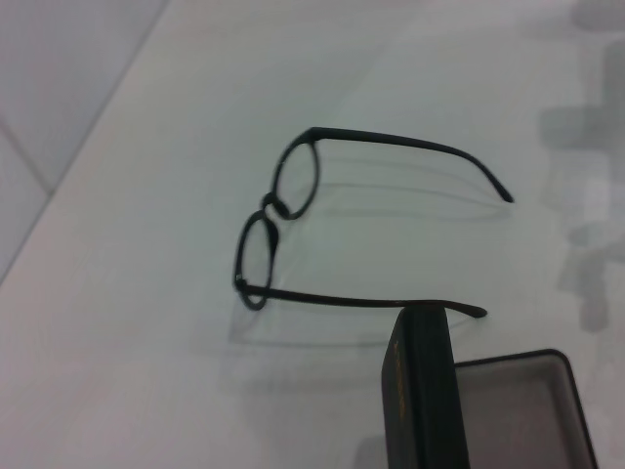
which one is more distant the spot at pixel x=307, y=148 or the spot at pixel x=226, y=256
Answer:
The spot at pixel x=307, y=148.
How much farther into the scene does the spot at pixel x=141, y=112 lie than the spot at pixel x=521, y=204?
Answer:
About 18.0 cm.
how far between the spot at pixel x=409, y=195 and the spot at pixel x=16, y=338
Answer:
About 28.7 cm.
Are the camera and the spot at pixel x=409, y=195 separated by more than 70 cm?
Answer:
No.
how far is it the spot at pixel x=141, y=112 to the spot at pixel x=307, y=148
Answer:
About 18.7 cm.
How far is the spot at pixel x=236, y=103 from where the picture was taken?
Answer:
About 54.9 cm.
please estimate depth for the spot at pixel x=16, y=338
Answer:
About 40.8 cm.
